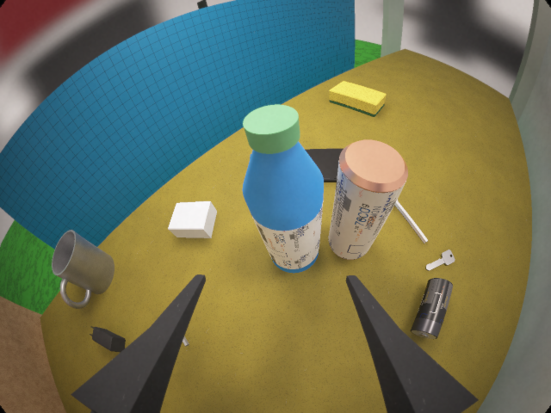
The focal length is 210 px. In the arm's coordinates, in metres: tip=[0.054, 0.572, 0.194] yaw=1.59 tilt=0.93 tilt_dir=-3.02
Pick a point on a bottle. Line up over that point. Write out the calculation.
Bottle: pixel (283, 188)
Spot straight below the gripper: (292, 307)
Offset right in the picture ~ 0.007 m, after correcting for the viewing angle (in raw pixels, the point is left of the landing spot)
Offset up in the picture ~ 0.049 m
Picture right, in the arm's axes = (cos(yaw), sin(yaw)) = (cos(1.59), sin(1.59)) = (-0.019, 1.000)
Picture up, in the arm's axes = (-sin(yaw), cos(yaw)) = (-1.000, -0.019)
Move = offset right * picture right + offset up * picture up = 0.007 * (-0.019, 1.000) + 0.049 * (-1.000, -0.019) = (-0.049, 0.006) m
Target = tip + move = (0.054, 0.572) + (-0.049, 0.006) = (0.005, 0.578) m
Length of the move = sqrt((-0.049)**2 + 0.006**2) = 0.049 m
Lined up already (within 0.02 m)? 0.049 >= 0.02, so no
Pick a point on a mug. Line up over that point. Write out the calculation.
Mug: pixel (82, 267)
Spot straight below the gripper: (292, 307)
Offset right in the picture ~ -0.284 m
Offset up in the picture ~ 0.010 m
Picture right, in the arm's axes = (cos(yaw), sin(yaw)) = (cos(1.59), sin(1.59)) = (-0.019, 1.000)
Picture up, in the arm's axes = (-sin(yaw), cos(yaw)) = (-1.000, -0.019)
Move = offset right * picture right + offset up * picture up = -0.284 * (-0.019, 1.000) + 0.010 * (-1.000, -0.019) = (-0.005, -0.284) m
Target = tip + move = (0.054, 0.572) + (-0.005, -0.284) = (0.049, 0.288) m
Length of the move = sqrt((-0.005)**2 + (-0.284)**2) = 0.284 m
Lined up already (within 0.02 m)? 0.284 >= 0.02, so no
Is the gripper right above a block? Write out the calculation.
Block: pixel (193, 219)
Spot straight below the gripper: (292, 307)
Offset right in the picture ~ -0.124 m
Offset up in the picture ~ 0.104 m
Picture right, in the arm's axes = (cos(yaw), sin(yaw)) = (cos(1.59), sin(1.59)) = (-0.019, 1.000)
Picture up, in the arm's axes = (-sin(yaw), cos(yaw)) = (-1.000, -0.019)
Move = offset right * picture right + offset up * picture up = -0.124 * (-0.019, 1.000) + 0.104 * (-1.000, -0.019) = (-0.102, -0.126) m
Target = tip + move = (0.054, 0.572) + (-0.102, -0.126) = (-0.048, 0.446) m
Length of the move = sqrt((-0.102)**2 + (-0.126)**2) = 0.162 m
Lined up (within 0.02 m)? 0.162 >= 0.02, so no
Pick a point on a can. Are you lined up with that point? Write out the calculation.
Can: pixel (364, 195)
Spot straight below the gripper: (292, 307)
Offset right in the picture ~ 0.060 m
Offset up in the picture ~ 0.053 m
Picture right, in the arm's axes = (cos(yaw), sin(yaw)) = (cos(1.59), sin(1.59)) = (-0.019, 1.000)
Picture up, in the arm's axes = (-sin(yaw), cos(yaw)) = (-1.000, -0.019)
Move = offset right * picture right + offset up * picture up = 0.060 * (-0.019, 1.000) + 0.053 * (-1.000, -0.019) = (-0.054, 0.059) m
Target = tip + move = (0.054, 0.572) + (-0.054, 0.059) = (0.000, 0.631) m
Length of the move = sqrt((-0.054)**2 + 0.059**2) = 0.080 m
Lined up (within 0.02 m)? 0.080 >= 0.02, so no
